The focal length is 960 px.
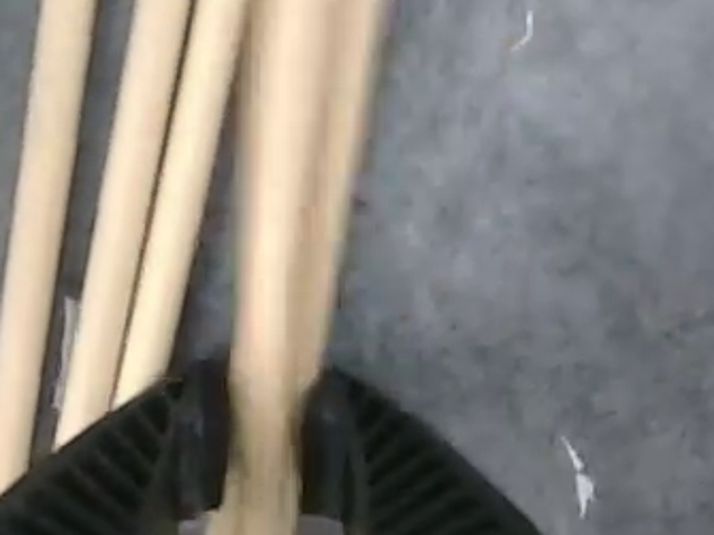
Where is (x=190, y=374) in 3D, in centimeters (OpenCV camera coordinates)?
(-2.0, 1.3, 11.5)

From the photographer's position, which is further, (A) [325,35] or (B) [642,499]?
(B) [642,499]

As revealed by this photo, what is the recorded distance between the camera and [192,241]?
0.114 meters

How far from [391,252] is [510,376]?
2.3 cm

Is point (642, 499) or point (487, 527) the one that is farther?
point (642, 499)

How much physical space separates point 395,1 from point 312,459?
54 mm

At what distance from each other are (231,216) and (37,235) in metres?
0.023

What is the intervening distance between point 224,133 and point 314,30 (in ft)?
0.055

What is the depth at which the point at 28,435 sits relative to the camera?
117 mm

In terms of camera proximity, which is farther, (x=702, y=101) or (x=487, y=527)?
(x=702, y=101)

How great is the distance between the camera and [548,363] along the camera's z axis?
0.125m

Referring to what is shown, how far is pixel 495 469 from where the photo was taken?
0.129 meters

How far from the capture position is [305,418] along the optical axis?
0.383ft

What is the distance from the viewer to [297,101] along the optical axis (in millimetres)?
106

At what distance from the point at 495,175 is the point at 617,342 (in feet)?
0.091

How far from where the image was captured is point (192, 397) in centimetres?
10.9

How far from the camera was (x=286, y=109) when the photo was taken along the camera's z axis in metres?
0.106

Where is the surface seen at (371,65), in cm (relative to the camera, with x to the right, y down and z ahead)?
(0.2, -2.4, 11.1)

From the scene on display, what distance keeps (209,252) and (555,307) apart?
44 mm

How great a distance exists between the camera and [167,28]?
0.106 m

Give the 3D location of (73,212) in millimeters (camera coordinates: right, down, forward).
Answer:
(-34, -7, 113)
